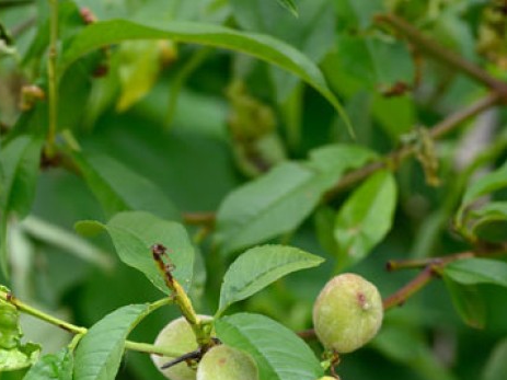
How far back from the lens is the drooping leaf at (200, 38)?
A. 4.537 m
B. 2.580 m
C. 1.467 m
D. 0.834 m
D.

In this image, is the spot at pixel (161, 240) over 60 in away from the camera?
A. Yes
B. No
B.

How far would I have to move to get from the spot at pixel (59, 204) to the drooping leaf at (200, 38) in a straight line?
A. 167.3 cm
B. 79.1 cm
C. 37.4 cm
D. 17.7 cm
C.

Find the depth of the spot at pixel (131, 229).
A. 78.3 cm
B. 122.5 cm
A.

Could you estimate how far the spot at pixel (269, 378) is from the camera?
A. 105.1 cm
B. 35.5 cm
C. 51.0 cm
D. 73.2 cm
D.

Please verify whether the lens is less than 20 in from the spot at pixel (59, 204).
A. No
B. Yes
A.

